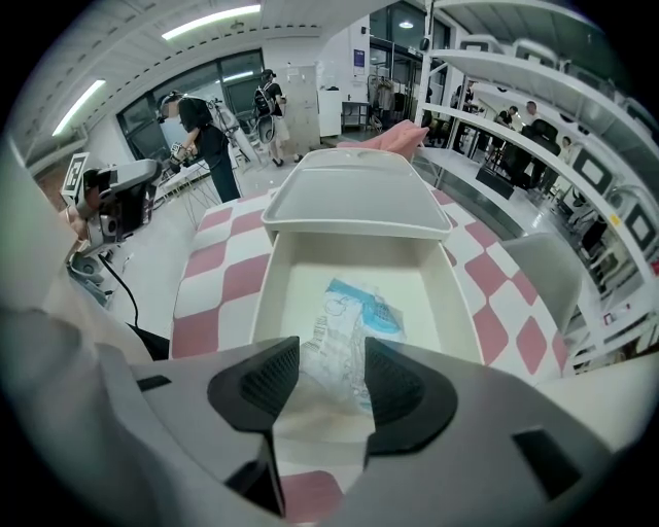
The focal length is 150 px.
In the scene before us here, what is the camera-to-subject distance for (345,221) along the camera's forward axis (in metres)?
0.138

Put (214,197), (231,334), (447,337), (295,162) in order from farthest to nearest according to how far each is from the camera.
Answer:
(295,162), (214,197), (231,334), (447,337)

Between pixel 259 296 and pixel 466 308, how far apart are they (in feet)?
0.559

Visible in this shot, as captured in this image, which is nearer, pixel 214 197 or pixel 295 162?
pixel 214 197

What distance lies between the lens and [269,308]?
12.7 centimetres

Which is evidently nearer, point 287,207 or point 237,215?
point 287,207

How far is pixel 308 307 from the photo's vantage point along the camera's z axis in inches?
6.50

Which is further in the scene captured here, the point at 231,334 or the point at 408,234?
the point at 231,334

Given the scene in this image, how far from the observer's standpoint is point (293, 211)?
16.3cm

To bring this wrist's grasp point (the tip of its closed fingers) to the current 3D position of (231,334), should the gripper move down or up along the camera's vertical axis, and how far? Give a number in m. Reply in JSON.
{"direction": "down", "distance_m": 0.034}

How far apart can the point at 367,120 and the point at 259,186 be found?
11.825 ft

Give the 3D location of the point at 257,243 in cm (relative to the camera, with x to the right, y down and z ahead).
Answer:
(-12.7, -3.3, 25.2)

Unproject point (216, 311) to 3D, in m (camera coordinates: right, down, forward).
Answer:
(-0.157, 0.067, 0.179)

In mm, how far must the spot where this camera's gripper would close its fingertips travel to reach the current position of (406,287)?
120

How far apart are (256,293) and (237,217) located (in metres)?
0.210

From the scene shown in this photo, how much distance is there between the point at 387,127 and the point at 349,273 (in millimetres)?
5718

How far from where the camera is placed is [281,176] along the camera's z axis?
2536 mm

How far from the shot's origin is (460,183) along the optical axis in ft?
4.450

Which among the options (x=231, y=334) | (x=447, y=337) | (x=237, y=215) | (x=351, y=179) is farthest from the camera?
(x=237, y=215)

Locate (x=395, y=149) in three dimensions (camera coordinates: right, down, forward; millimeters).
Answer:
(405, -714, 816)

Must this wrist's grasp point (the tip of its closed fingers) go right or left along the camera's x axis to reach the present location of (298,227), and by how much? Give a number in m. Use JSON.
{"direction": "left", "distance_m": 0.026}

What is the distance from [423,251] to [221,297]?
0.899ft

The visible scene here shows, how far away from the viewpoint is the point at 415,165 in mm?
1738

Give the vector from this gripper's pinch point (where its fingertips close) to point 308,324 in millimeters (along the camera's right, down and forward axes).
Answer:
(-17, 11, 47)

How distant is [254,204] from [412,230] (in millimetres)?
343

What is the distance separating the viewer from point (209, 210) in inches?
13.36

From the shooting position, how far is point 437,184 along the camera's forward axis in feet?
4.985
